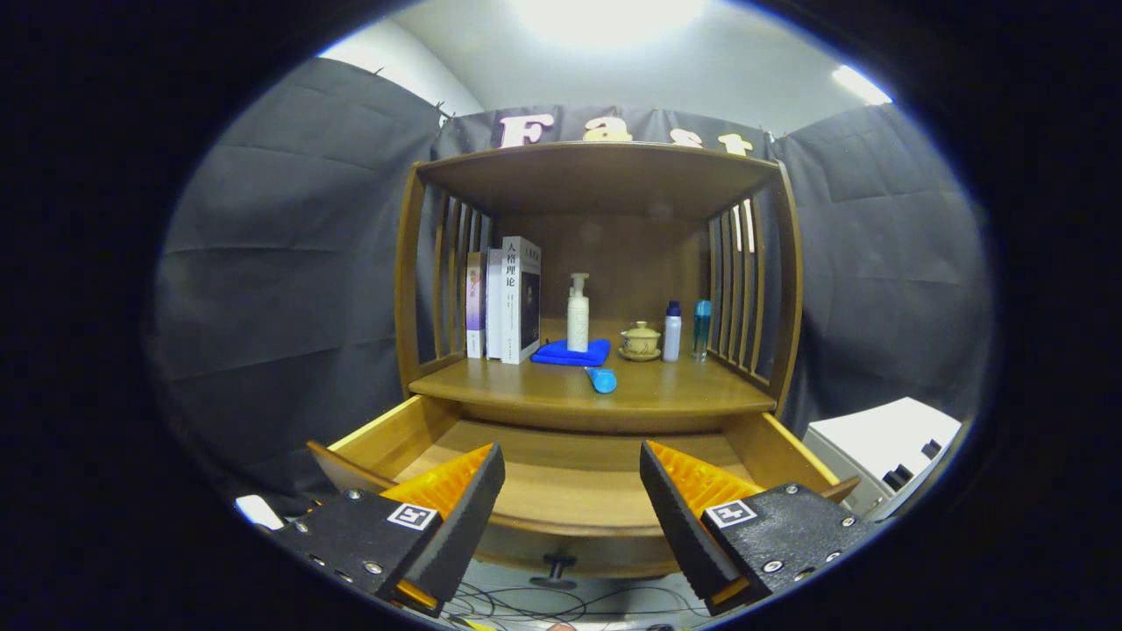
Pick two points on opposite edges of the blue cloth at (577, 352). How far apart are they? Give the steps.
Real span: about 14.3 cm
Edge pixels: (536, 352), (608, 352)
Span in pixels = 608 - 536 = 72 px
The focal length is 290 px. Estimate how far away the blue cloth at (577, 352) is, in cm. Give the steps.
Distance = focal length * real span / span in pixels = 290 * 14.3 / 72 = 57.6 cm
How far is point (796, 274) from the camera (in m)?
0.28
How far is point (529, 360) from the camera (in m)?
0.56
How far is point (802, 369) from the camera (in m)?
0.86
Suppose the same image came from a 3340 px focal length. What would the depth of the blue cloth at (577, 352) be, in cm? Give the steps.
Distance = focal length * real span / span in pixels = 3340 * 14.3 / 72 = 663.4 cm
